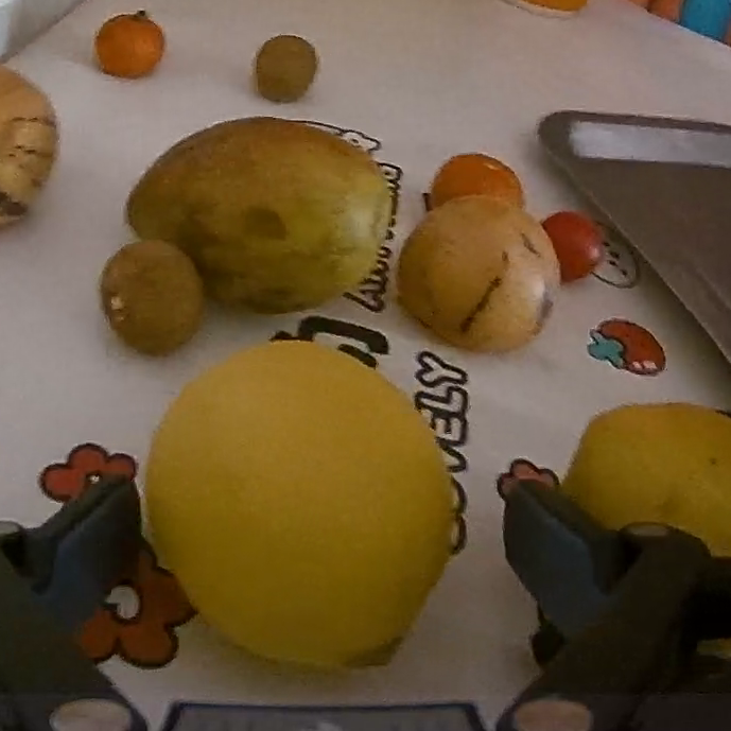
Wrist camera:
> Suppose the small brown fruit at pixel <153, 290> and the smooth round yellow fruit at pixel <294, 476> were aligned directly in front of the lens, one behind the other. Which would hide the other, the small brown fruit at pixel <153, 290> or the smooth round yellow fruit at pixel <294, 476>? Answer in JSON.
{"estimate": "the smooth round yellow fruit"}
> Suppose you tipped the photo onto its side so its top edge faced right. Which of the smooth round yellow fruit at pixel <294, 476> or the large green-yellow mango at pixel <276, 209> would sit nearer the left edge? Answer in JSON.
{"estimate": "the smooth round yellow fruit"}
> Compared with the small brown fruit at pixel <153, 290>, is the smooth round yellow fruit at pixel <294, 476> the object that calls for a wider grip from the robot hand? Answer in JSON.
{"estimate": "yes"}
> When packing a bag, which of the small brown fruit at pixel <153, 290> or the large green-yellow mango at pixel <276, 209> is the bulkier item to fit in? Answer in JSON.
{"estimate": "the large green-yellow mango"}
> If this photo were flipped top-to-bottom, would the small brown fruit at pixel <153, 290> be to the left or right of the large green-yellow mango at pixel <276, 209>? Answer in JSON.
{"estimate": "left"}
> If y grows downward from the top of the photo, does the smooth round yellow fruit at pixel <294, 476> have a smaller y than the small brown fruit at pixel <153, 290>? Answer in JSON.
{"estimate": "no"}
